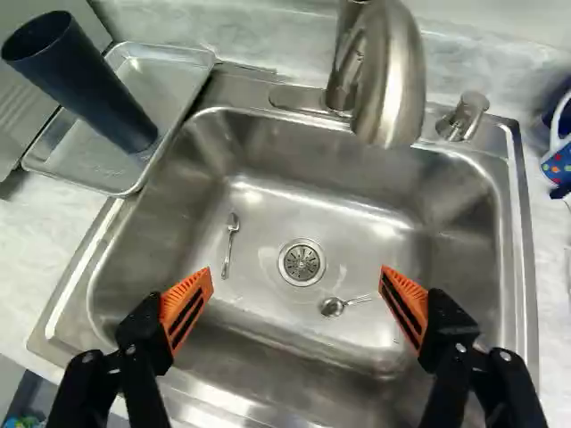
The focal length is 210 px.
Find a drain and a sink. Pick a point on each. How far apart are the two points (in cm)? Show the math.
Drain: at (302, 262), depth ~ 50.1 cm
Sink: at (366, 215), depth ~ 52.0 cm
Offset in the image plane ~ 19.1 cm
Depth offset = 52.0 - 50.1 = 1.9 cm
Distance = sqrt(offset in the image plane**2 + depth offset**2) = sqrt(19.1**2 + 1.9**2) = 19.2 cm
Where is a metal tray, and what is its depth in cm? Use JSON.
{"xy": [165, 75], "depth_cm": 42.9}
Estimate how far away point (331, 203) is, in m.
0.529
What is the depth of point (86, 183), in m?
0.344
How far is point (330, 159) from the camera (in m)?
0.432
